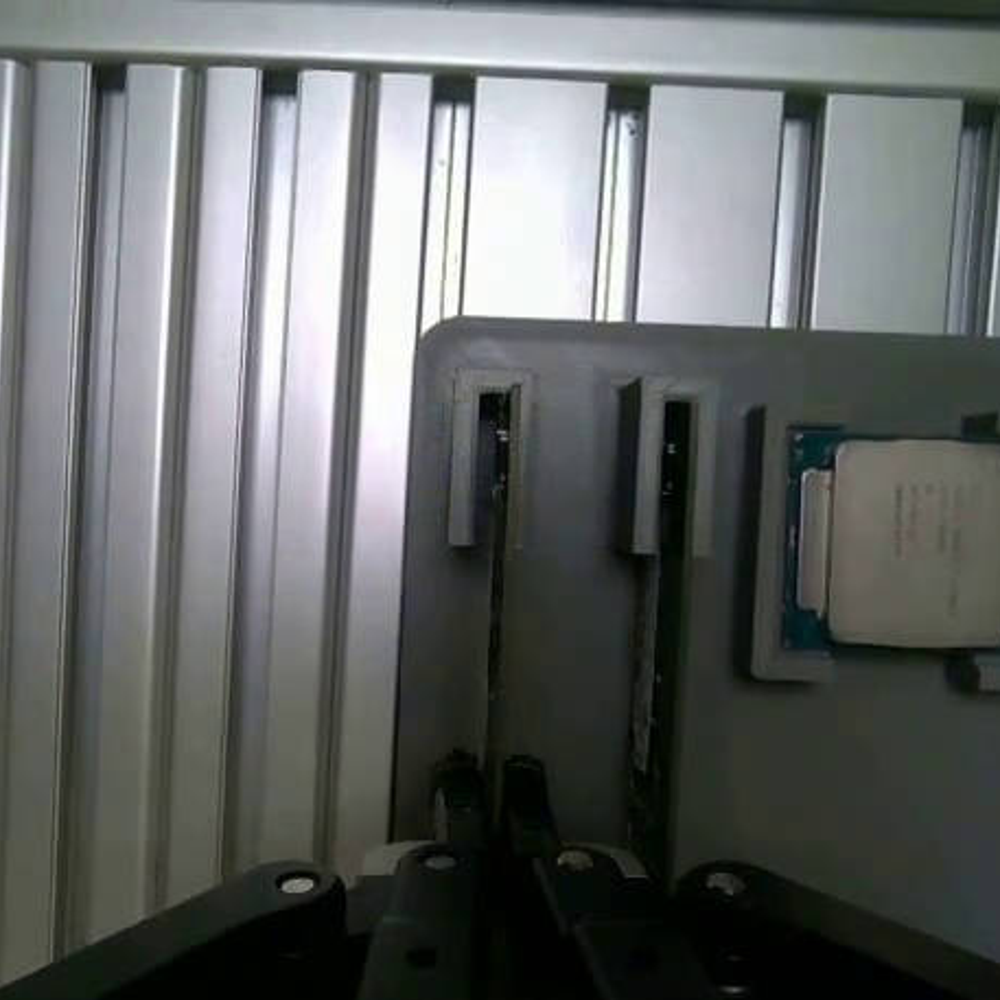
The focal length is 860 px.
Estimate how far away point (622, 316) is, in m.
0.192
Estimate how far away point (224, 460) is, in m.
0.197
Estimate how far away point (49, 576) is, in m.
0.198
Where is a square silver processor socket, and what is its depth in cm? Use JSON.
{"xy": [926, 524], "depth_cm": 16.6}
